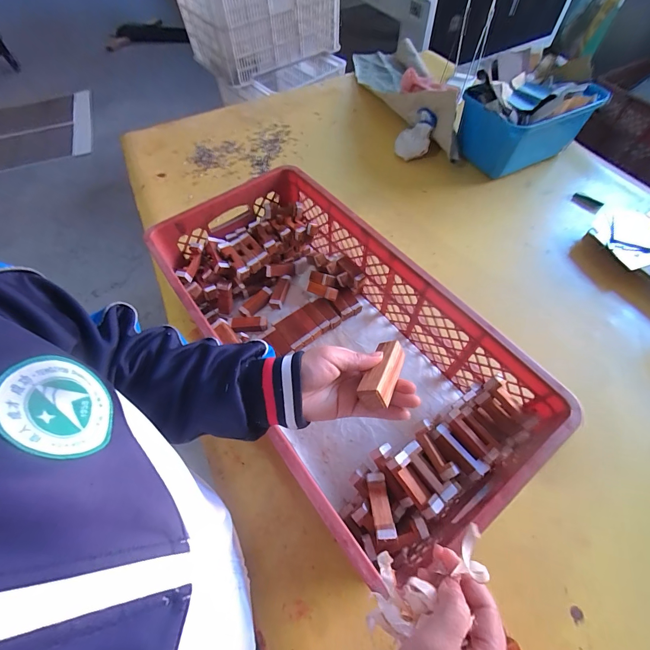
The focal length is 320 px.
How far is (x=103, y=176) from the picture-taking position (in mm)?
1917

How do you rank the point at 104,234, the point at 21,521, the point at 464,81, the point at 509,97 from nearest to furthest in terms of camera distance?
1. the point at 21,521
2. the point at 509,97
3. the point at 464,81
4. the point at 104,234

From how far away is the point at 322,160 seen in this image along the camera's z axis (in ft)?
3.118

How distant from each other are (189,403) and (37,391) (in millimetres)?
121

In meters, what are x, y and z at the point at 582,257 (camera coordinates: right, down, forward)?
(0.582, -0.153, 0.730)

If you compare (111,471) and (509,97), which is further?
(509,97)

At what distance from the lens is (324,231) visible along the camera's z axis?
26.92 inches

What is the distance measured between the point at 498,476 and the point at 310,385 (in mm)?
286

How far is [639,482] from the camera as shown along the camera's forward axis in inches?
19.94

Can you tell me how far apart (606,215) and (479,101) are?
1.348 ft

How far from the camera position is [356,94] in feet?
3.528

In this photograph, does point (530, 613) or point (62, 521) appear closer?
point (62, 521)

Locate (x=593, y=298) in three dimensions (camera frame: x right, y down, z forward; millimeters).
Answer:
(572, -56, 687)

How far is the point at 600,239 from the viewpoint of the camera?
0.718 m

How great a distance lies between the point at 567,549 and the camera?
0.465 metres

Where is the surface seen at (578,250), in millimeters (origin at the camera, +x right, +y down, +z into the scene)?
(584, -171, 743)

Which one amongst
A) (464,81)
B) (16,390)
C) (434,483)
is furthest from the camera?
(464,81)

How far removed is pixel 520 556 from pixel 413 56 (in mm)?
1431

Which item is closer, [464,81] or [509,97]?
[509,97]

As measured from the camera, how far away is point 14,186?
188.0 cm

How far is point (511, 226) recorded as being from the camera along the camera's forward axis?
75.1cm

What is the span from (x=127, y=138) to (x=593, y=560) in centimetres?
145.7

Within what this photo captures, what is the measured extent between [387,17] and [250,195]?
239.4cm
